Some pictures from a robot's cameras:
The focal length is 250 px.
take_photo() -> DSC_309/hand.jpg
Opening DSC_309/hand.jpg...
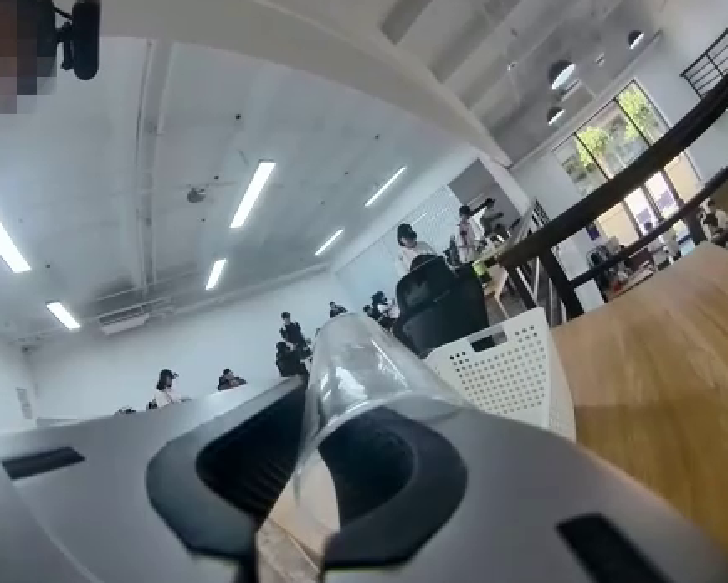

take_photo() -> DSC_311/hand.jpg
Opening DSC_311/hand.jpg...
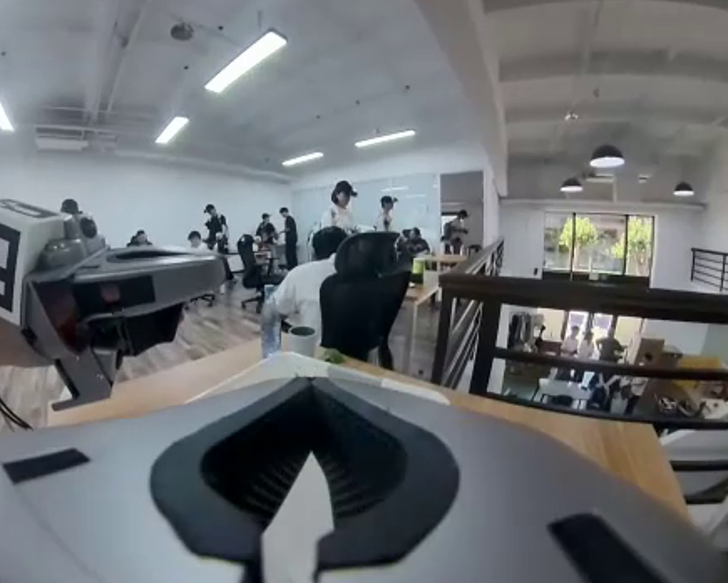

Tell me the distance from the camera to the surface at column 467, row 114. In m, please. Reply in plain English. I'd say 4.23 meters.
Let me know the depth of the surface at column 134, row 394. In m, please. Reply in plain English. It's roughly 0.49 meters from the lens.
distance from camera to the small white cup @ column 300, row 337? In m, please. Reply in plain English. Roughly 0.70 meters.
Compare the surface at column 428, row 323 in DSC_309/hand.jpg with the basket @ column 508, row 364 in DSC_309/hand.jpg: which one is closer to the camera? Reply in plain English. The basket @ column 508, row 364 in DSC_309/hand.jpg is in front.
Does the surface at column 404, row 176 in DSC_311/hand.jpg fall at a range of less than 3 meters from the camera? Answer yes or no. No.
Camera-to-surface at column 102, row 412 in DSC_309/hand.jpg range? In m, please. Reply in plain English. 3.15 meters or so.
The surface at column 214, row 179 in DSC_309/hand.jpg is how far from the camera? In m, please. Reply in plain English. Close to 2.92 meters.
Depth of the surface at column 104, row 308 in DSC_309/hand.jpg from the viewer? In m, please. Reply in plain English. Close to 3.26 meters.
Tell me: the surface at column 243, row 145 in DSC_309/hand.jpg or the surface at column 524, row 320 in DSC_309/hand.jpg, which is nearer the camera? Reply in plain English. Pretty sure it's the surface at column 524, row 320 in DSC_309/hand.jpg.
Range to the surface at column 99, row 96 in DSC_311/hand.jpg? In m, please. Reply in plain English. Somewhere near 1.69 meters.
